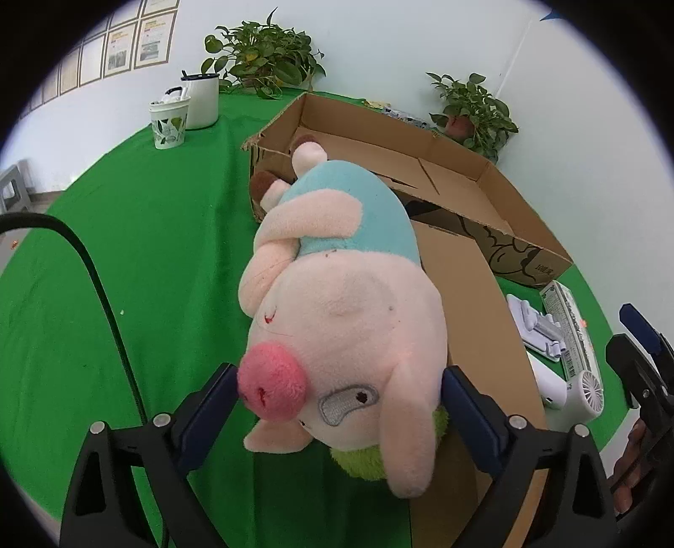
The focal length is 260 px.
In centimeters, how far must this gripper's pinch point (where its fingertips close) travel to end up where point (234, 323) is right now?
7.4

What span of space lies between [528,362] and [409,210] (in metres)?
0.159

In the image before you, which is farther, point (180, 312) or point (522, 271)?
point (522, 271)

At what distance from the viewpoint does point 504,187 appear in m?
0.441

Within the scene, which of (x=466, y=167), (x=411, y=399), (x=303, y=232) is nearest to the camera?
(x=411, y=399)

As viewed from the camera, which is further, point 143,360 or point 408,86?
point 408,86

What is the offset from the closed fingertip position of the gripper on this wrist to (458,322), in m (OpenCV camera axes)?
(0.068, -0.017, 0.002)

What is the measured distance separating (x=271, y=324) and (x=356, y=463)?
0.225 ft

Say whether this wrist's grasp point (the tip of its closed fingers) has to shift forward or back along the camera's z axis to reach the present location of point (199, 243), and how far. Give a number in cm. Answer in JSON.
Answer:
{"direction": "forward", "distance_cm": 6.1}

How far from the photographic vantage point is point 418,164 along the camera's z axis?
0.463m

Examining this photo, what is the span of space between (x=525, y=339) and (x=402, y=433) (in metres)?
0.222

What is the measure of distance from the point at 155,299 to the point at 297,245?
0.390 ft

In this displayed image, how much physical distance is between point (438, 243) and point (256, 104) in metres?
0.621

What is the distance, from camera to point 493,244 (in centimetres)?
24.4

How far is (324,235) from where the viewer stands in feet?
0.359

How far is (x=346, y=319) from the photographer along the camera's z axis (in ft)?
0.282

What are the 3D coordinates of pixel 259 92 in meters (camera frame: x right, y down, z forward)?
(-0.243, -0.617, 0.604)

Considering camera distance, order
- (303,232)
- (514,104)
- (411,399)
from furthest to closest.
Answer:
1. (514,104)
2. (303,232)
3. (411,399)

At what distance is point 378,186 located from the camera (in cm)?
12.6

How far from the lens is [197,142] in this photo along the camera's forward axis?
31.0 centimetres

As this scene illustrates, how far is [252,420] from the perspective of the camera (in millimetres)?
126

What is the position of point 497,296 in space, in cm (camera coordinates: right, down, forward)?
(11.7, 0.5, 16.2)

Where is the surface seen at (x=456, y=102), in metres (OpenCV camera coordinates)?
(0.453, -0.711, 0.710)

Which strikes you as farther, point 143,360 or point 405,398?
point 143,360

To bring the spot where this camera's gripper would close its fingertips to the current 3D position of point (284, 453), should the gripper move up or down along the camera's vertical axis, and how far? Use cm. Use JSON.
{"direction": "down", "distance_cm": 5.5}

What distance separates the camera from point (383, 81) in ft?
2.747
